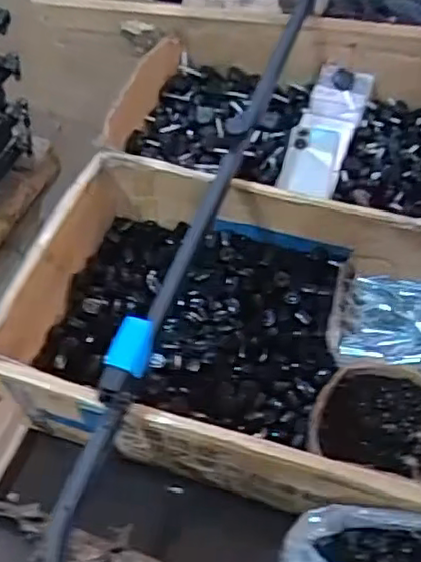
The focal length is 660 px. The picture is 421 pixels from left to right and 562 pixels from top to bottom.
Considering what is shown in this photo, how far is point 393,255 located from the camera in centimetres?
86.0

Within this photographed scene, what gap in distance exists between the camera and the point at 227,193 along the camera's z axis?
0.860 metres

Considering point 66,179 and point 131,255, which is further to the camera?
point 66,179

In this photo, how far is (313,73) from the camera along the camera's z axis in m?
1.092

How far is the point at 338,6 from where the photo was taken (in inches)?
41.74

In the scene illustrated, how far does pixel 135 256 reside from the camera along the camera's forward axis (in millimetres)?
949

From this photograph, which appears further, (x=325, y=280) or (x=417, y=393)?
(x=325, y=280)

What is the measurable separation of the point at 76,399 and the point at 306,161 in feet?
1.723

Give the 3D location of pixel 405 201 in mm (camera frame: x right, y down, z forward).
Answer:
(291, -118, 986)

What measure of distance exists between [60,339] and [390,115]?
638 millimetres

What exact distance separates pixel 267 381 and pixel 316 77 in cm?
54.4

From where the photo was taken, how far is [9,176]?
198.8 cm

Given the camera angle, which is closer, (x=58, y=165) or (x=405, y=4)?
(x=405, y=4)

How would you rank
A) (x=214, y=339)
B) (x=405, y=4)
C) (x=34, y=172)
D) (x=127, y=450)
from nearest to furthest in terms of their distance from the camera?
(x=127, y=450)
(x=214, y=339)
(x=405, y=4)
(x=34, y=172)

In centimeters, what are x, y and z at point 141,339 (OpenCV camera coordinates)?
(-6.7, 5.8, 64.8)

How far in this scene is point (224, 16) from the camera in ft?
3.524

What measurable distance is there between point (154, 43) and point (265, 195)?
463 mm

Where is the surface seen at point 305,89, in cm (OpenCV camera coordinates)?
(16.1, -32.3, 112.0)

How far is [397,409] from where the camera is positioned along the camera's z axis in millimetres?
794

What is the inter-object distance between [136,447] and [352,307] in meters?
0.348

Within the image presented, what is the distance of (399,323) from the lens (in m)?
0.868

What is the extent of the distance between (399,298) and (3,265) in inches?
53.44

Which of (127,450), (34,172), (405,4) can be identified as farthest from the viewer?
(34,172)
